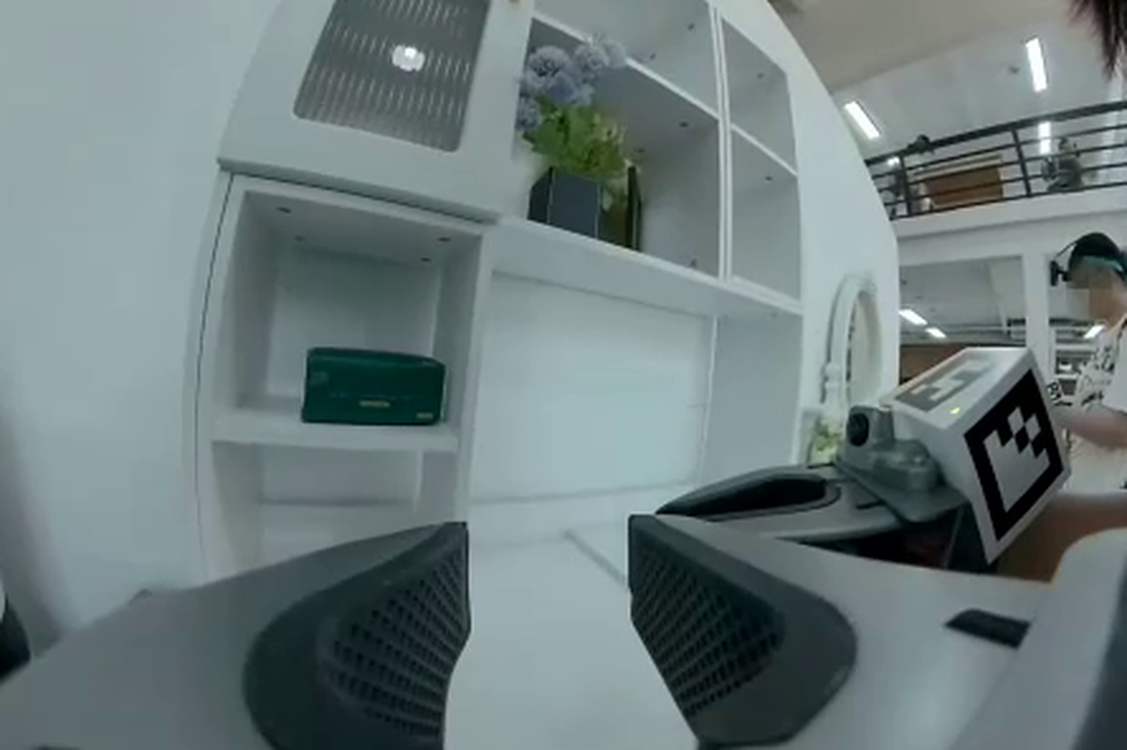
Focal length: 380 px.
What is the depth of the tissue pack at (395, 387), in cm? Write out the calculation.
Actual size ≈ 15.8 cm
Endpoints: (305, 385), (444, 389)
Size in pixels = √((444 - 305)² + (389 - 385)²) = 139 px
Depth = focal length × actual size / size in pixels = 380 × 15.8 / 139 = 43.2 cm
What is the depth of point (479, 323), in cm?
42.4
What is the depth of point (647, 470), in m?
0.863
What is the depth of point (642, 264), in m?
0.537
